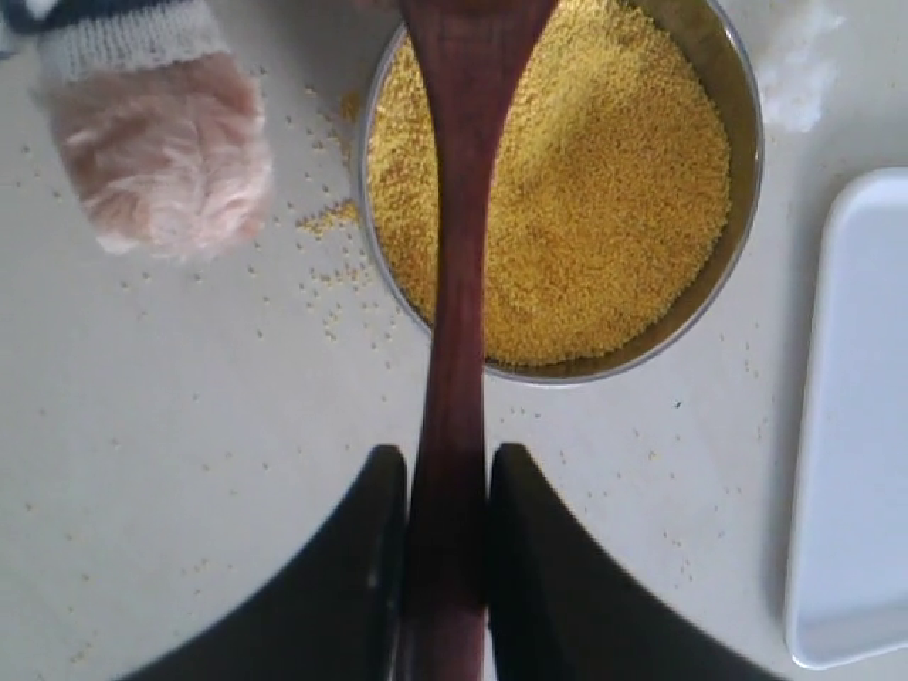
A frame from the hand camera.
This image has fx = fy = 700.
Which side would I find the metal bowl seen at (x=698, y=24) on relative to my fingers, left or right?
Right.
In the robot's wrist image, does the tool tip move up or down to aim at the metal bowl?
Up.
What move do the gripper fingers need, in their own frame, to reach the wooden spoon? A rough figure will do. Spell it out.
Right by zero centimetres, up by seven centimetres and forward by one centimetre.
